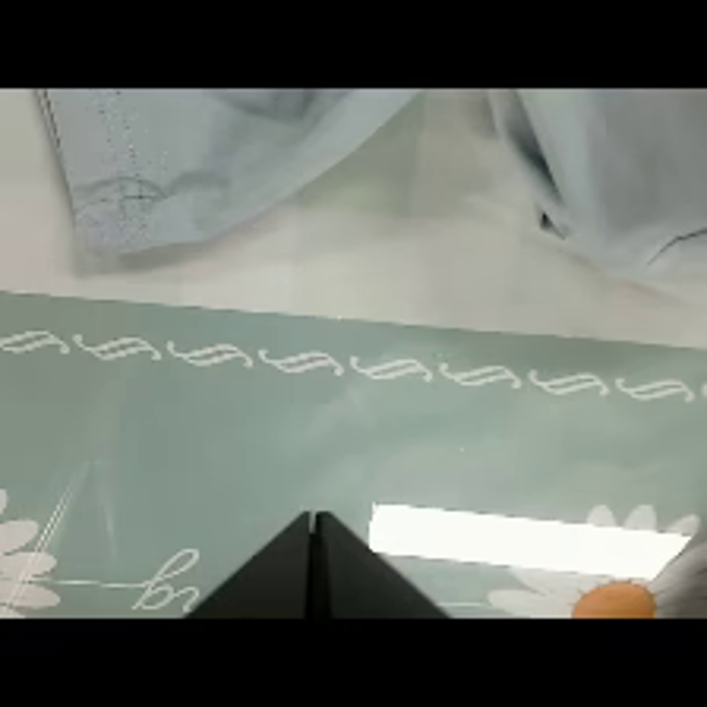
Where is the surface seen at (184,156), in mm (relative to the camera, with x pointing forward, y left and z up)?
(261, 44, 85)

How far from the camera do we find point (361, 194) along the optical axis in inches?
10.62

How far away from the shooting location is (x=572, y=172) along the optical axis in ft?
0.883

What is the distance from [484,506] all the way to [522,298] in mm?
102

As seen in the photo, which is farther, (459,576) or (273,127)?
(459,576)

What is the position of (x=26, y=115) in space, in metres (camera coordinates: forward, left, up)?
(0.253, 0.097, 0.097)

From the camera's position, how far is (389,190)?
0.270m

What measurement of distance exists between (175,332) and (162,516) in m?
0.092

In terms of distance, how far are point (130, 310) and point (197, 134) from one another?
0.073 meters

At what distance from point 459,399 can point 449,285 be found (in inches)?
2.01

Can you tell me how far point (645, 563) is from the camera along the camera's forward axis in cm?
35.7

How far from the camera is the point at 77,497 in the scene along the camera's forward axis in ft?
1.066

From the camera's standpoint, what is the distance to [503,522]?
341 millimetres

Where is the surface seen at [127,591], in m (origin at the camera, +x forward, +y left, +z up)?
(0.351, 0.087, -0.097)

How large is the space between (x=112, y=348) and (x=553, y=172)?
0.602ft

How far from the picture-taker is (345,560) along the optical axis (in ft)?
0.521

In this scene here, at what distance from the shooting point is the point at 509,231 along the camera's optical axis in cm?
27.9

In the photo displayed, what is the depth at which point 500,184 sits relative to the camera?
10.65 inches

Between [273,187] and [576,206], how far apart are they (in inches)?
4.53
